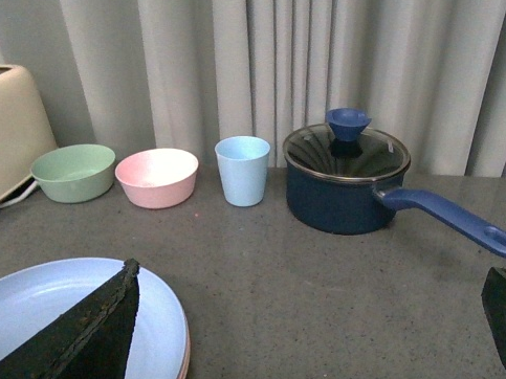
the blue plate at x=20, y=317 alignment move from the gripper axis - Left 0.257 metres; down 0.246 metres.
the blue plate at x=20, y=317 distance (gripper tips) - 0.413 metres.
